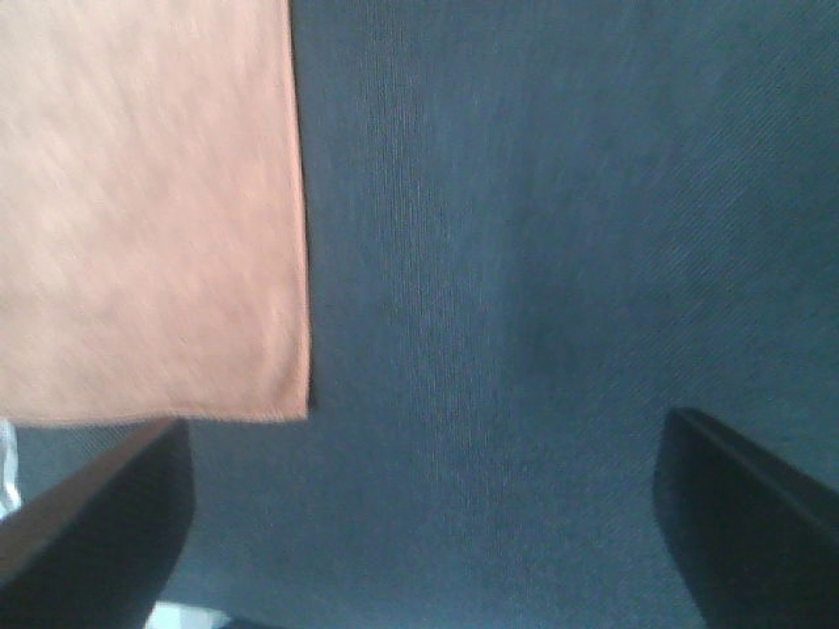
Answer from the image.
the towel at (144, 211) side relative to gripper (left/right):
Left
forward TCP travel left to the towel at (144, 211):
200 millimeters
